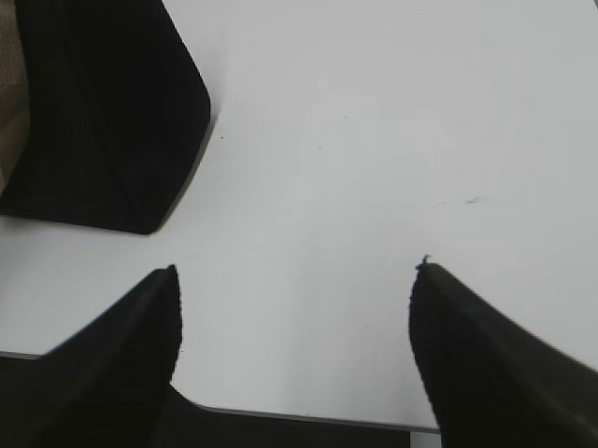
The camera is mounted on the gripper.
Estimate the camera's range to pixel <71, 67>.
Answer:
28.9 centimetres
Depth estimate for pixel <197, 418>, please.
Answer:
30.3 centimetres
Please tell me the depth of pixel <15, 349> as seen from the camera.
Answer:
33.9 centimetres
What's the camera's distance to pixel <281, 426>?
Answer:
29.7 centimetres
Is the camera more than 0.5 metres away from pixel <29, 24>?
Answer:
no
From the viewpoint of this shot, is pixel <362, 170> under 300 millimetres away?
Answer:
no
